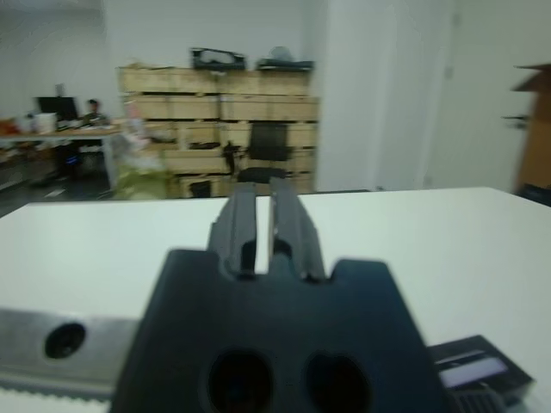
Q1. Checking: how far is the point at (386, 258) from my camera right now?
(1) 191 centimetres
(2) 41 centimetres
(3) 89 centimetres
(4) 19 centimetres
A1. (2)

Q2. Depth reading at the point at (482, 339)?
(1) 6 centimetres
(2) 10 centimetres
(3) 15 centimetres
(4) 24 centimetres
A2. (4)

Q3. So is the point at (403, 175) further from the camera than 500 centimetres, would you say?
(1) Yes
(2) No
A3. (2)

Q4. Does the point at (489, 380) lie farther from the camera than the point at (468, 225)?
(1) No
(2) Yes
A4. (1)

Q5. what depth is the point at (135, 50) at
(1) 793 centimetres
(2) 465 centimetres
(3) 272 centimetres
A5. (3)

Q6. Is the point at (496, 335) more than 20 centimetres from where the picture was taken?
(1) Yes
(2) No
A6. (1)

